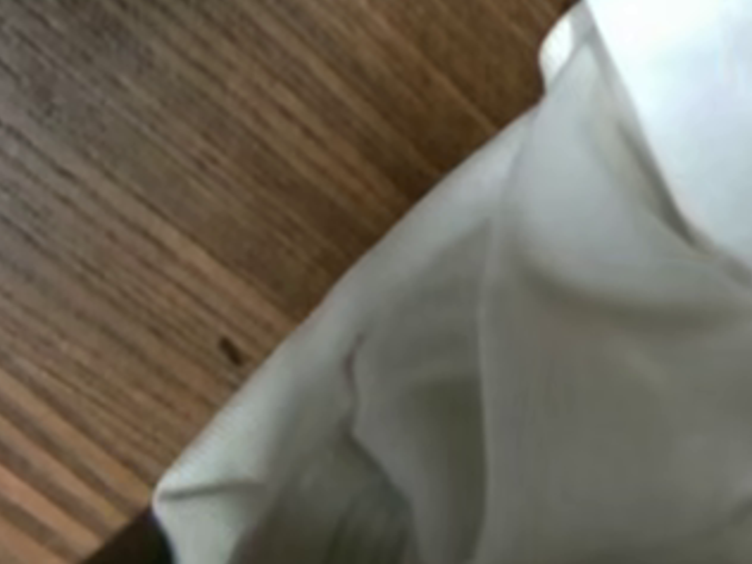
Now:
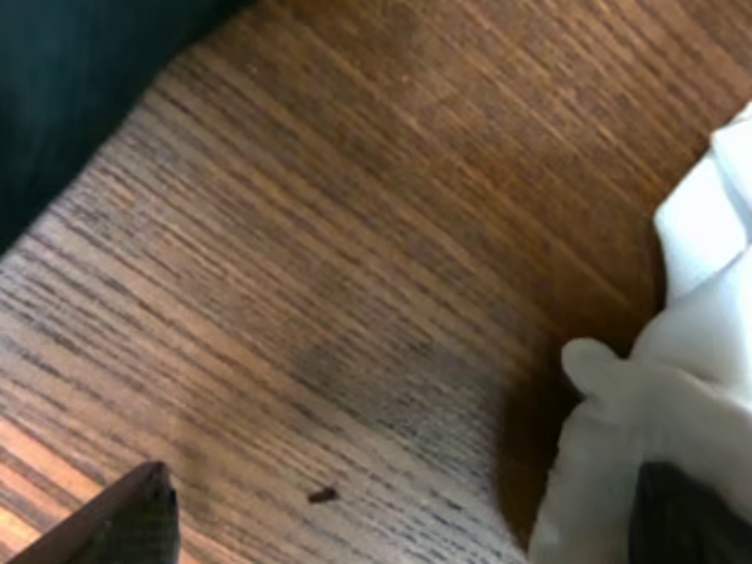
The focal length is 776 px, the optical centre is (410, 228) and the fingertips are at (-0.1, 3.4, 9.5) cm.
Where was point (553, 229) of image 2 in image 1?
[434, 60]
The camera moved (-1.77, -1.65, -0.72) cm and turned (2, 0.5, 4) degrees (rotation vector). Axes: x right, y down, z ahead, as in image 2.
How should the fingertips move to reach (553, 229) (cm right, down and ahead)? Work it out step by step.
Match in image 1: (434, 60)
Lens distortion: small
Corrected for the turn = (434, 60) rotated by (-2, -0.5, -4) degrees = (416, 87)
Disparity in y = 87 - 229 = -142 px
Pixels from centre = 87 - 228 = -141 px
Depth = (focal length * move down - pixels from centre * move ahead) / disparity = (776 * (-1.65) - (-141) * (-0.72)) / (-142) = (-1280.4 - 101.52) / (-142) = -1381.92 / (-142) = 9.7 cm
Right of the camera = (x - centre x) * depth / focal length = (553 - 410) * 9.7 / 776 = 1.8 cm
Down from the camera = (y - centre y) * depth / focal length = (229 - 228) * 9.7 / 776 = 0.0 cm
Offset = (right, down, depth) - fingertips = (1.8, 0.0, 9.7) - (-0.1, 3.4, 9.5) = (1.9, -3.4, 0.2) cm
Between the fingers? no
